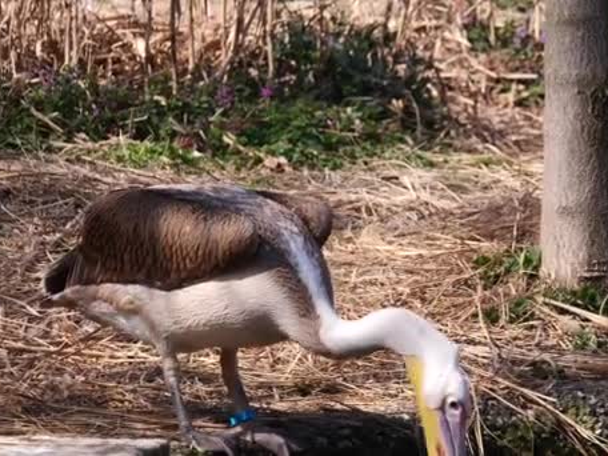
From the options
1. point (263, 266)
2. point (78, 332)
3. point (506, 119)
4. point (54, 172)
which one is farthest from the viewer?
point (506, 119)

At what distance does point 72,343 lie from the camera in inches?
447

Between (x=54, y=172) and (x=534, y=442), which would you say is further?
(x=54, y=172)

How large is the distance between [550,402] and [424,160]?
623 centimetres

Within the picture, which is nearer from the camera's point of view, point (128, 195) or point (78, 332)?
point (128, 195)

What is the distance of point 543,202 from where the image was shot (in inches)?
478

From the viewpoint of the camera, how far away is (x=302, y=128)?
54.5 ft

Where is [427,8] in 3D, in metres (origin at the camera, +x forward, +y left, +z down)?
(20.73, -0.85, -1.51)

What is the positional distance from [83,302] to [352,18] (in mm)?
10339

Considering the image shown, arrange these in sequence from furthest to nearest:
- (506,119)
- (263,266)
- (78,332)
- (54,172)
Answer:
(506,119), (54,172), (78,332), (263,266)

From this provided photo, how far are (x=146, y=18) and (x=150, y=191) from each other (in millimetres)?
8553

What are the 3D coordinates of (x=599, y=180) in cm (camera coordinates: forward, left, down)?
(1178, -116, -19)

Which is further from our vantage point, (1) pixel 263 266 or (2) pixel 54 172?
(2) pixel 54 172

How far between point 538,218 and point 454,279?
4.47ft

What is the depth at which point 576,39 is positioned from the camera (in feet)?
38.2

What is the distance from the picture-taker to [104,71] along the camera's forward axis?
1786 centimetres

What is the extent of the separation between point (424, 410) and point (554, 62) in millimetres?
3611

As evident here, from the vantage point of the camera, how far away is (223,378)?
31.6 ft

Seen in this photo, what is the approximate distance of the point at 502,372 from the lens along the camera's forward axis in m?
10.5

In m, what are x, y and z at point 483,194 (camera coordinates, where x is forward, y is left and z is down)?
(15.16, -0.90, -0.17)

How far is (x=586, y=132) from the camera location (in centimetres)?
1174

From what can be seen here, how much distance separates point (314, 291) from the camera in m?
8.80

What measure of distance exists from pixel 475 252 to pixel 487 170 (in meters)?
3.14
